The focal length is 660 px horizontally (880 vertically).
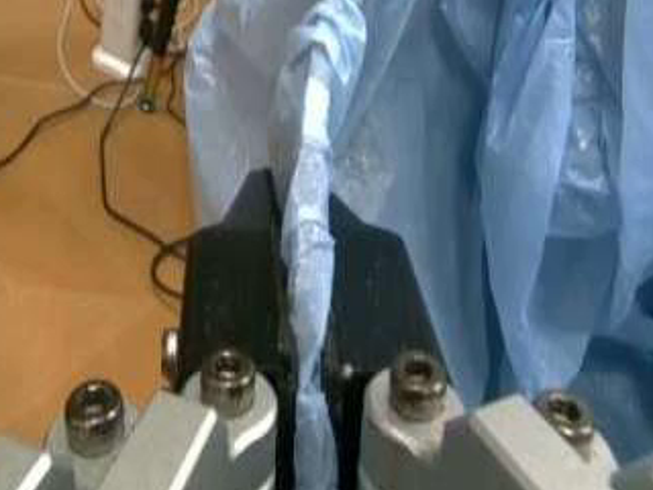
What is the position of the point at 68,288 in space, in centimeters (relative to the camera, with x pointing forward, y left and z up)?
(89.1, 36.4, -4.7)

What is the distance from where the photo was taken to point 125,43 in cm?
121.0

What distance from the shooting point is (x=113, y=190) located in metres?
1.036

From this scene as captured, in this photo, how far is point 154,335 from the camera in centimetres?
89.2

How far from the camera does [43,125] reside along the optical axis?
1073mm

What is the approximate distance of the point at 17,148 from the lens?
102.1 cm

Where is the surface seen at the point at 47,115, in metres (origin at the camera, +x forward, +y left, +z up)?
(1.089, 0.486, 0.169)

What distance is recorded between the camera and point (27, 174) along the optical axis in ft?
3.269

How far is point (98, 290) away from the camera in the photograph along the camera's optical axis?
91.0cm

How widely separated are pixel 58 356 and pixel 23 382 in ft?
0.176

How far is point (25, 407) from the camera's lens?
0.770 meters

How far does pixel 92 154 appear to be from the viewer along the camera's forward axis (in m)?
1.070

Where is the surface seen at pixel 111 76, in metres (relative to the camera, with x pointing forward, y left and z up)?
(1.215, 0.414, 0.242)
